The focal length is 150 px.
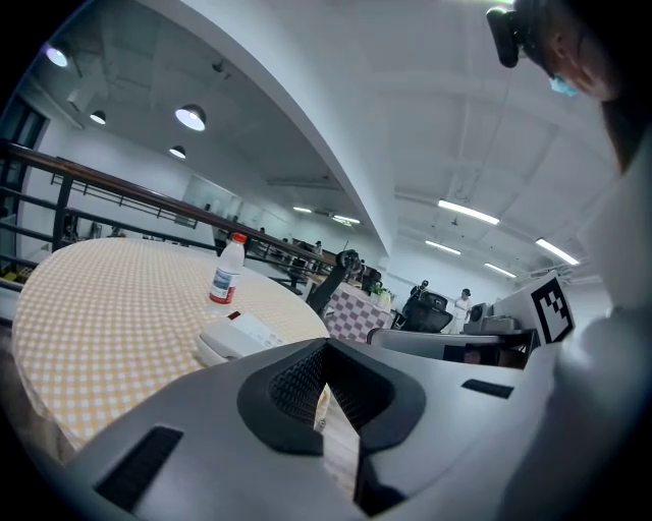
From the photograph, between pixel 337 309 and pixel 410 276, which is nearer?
pixel 337 309

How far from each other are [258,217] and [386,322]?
6.818 metres

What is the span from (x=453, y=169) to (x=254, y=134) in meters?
5.114

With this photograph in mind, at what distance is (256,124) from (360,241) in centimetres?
514.5

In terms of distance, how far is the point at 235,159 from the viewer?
4826 mm

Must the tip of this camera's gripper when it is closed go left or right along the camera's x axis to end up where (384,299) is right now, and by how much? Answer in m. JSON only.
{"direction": "right", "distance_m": 0.623}

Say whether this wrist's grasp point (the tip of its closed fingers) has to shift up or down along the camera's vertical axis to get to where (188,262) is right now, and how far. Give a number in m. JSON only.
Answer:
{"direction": "up", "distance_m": 0.050}

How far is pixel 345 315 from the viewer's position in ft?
5.075

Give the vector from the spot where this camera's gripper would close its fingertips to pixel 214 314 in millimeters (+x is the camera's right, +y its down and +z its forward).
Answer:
(-305, 91, 238)

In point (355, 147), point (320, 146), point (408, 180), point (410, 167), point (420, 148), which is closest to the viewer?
point (320, 146)

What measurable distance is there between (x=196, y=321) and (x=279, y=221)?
23.018 ft

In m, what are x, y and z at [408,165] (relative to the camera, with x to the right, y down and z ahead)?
(1.844, -2.148, 2.867)

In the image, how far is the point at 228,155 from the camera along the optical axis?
4.531m

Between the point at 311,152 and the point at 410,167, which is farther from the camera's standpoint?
the point at 311,152

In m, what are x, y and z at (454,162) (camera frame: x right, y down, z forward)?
(2.512, -1.926, 2.145)

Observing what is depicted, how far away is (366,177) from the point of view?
93.78 inches

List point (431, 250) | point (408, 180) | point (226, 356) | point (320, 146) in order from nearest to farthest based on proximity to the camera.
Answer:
1. point (226, 356)
2. point (320, 146)
3. point (408, 180)
4. point (431, 250)

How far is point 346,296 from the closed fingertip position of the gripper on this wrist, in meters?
1.518

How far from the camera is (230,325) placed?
23.4 centimetres

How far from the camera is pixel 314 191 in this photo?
221.90 inches

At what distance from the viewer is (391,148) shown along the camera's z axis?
2.614 m

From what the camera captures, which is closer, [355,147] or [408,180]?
[355,147]

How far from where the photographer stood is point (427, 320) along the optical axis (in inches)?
60.24

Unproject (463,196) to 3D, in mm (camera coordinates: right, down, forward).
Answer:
(3231, -1515, 2740)

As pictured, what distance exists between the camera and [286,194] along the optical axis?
6.567 m

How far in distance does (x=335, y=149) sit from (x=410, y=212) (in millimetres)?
3840

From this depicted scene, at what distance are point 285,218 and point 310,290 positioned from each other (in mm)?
5651
